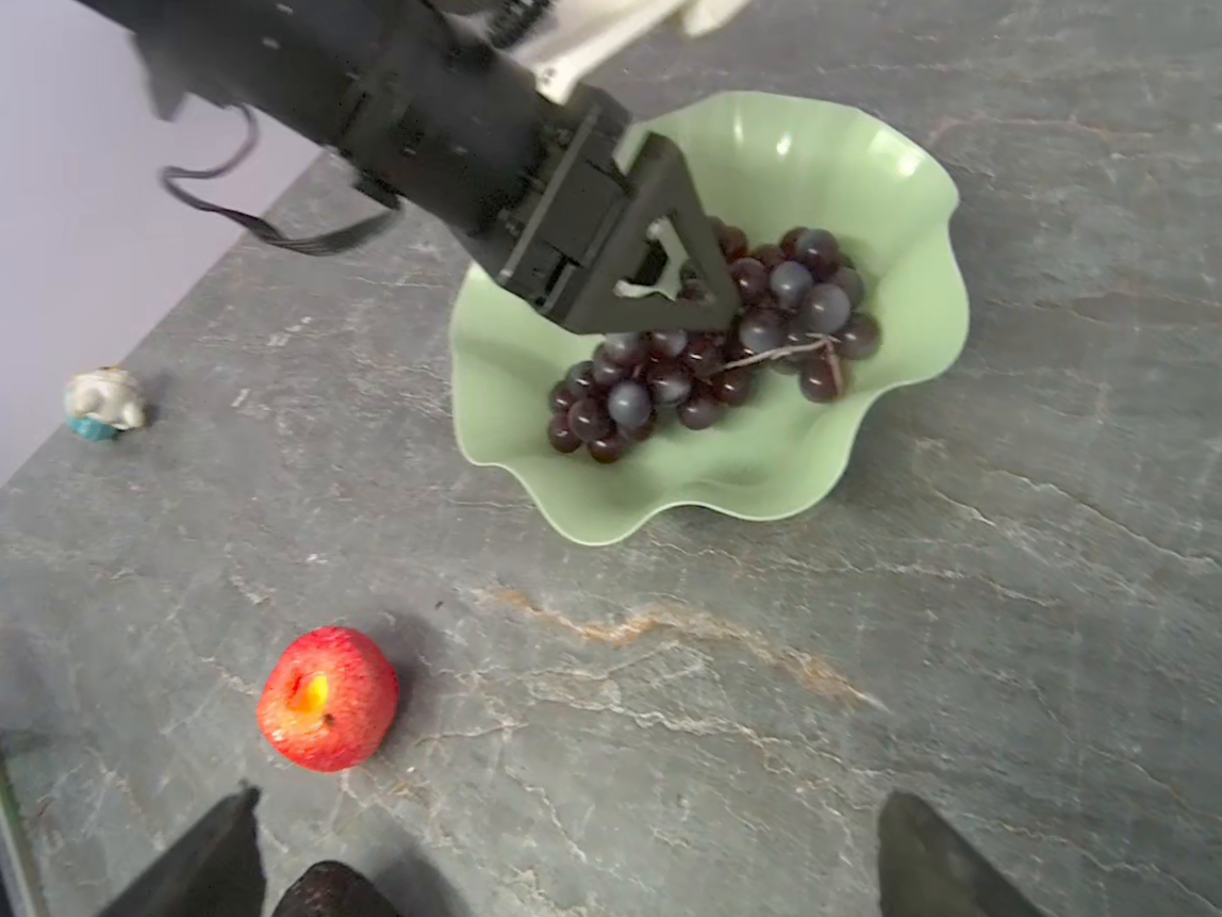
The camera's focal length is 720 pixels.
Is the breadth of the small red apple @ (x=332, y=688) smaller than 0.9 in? no
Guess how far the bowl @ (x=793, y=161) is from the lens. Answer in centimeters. approximately 34.5 cm
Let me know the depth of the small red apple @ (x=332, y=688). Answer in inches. approximately 11.7 in
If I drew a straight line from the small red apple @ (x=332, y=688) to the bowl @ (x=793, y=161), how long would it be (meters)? approximately 0.306 m
